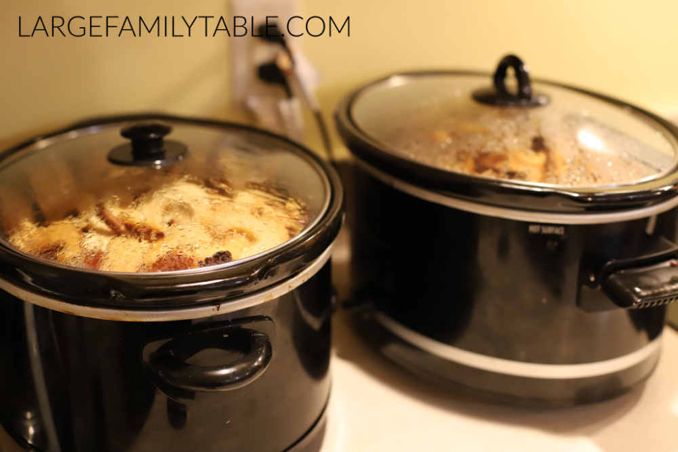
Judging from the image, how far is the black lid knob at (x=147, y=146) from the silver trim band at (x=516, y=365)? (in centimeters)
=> Estimated: 38.4 cm.
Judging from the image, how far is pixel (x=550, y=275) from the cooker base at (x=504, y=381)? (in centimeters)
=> Estimated: 11.7 cm.
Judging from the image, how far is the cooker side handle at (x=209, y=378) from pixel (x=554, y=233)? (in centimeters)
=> Estimated: 31.5 cm.
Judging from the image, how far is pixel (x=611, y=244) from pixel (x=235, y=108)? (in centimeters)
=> Estimated: 45.2 cm.
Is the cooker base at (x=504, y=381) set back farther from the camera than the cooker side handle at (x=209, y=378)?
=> Yes.
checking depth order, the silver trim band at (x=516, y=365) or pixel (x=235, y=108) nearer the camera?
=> It looks like the silver trim band at (x=516, y=365) is nearer.
